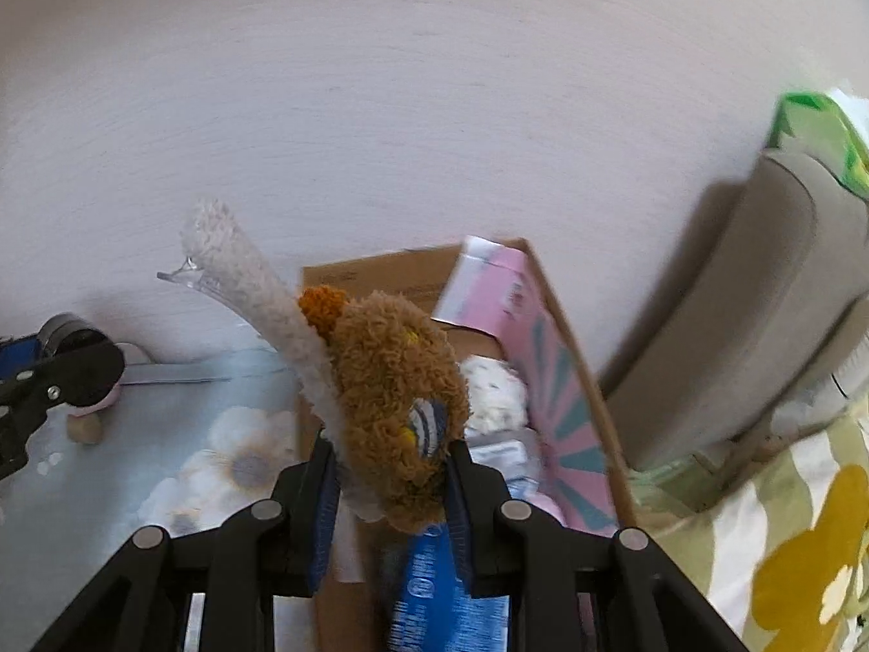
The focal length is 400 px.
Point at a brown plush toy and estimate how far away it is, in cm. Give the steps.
Position in the image: (395, 369)
Edges: (343, 417), (463, 379)
Size in pixels = sqrt((463 - 343)**2 + (417 - 379)**2) = 126 px
Actual size ~ 3.2 cm
Depth = focal length * actual size / size in pixels = 400 * 3.2 / 126 = 10.2 cm
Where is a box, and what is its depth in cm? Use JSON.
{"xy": [334, 625], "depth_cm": 16.0}
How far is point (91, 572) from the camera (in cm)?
22.5
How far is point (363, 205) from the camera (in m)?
0.27
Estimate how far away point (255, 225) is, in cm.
26.9
